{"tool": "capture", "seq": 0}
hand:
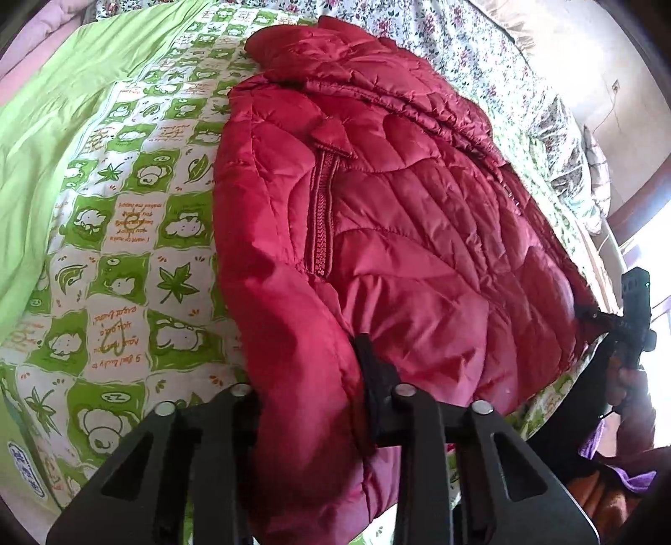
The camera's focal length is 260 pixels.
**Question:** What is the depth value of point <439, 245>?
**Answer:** 19.3 cm

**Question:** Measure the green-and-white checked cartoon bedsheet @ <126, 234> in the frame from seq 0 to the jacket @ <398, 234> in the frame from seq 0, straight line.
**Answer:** 19.2 cm

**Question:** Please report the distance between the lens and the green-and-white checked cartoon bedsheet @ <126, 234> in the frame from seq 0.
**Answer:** 13.6 cm

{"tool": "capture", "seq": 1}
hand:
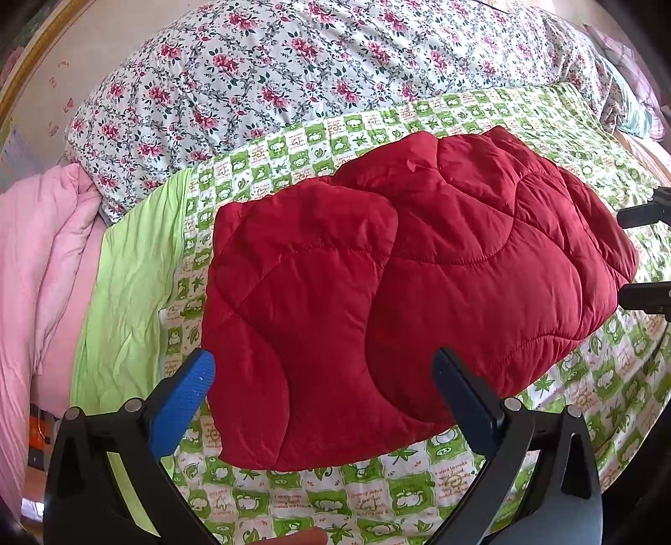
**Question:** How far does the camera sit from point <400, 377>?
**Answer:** 15.9 cm

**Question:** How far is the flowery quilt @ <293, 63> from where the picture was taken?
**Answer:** 36.8 cm

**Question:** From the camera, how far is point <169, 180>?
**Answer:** 47.7 cm

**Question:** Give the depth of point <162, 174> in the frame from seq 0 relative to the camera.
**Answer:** 16.2 cm

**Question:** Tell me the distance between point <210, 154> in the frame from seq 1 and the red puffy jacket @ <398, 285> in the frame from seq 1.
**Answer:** 50.9 cm

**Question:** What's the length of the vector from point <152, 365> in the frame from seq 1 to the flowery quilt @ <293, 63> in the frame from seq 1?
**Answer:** 57.3 cm

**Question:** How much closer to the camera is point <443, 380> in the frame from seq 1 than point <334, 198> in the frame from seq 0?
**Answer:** 8.0 cm

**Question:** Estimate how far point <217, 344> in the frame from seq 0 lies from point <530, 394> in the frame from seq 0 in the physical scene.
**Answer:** 25.1 cm

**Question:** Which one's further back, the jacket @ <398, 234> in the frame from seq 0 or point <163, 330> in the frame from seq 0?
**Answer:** the jacket @ <398, 234> in the frame from seq 0

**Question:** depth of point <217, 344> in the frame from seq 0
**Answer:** 11.6 cm

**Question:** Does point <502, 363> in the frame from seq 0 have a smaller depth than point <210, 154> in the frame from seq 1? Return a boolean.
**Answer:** true

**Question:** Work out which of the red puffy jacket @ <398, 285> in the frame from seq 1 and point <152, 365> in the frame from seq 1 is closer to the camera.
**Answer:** the red puffy jacket @ <398, 285> in the frame from seq 1

